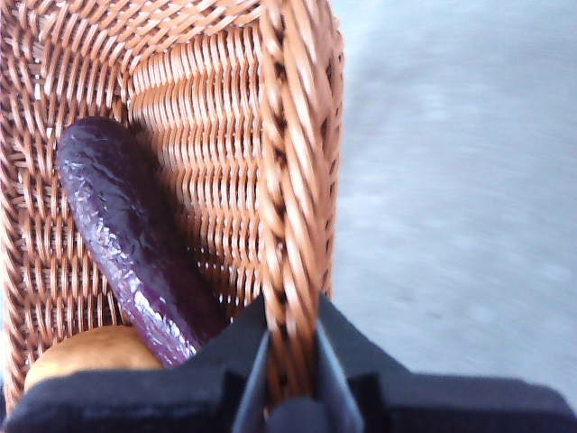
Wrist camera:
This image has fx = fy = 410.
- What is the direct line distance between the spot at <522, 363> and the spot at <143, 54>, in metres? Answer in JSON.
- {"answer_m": 0.298}
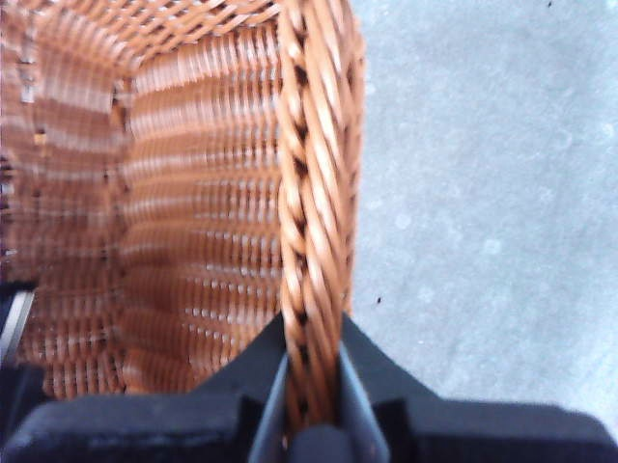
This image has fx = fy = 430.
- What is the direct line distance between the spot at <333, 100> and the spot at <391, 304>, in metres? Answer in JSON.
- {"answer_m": 0.239}
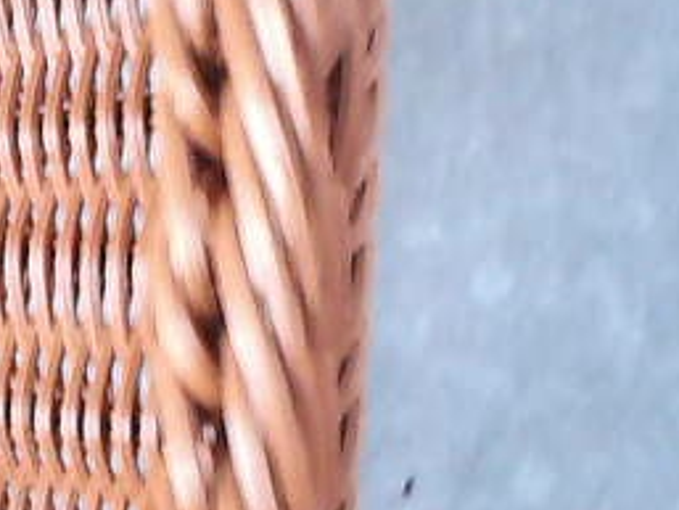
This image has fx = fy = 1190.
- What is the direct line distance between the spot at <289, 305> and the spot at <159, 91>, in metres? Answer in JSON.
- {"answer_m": 0.020}
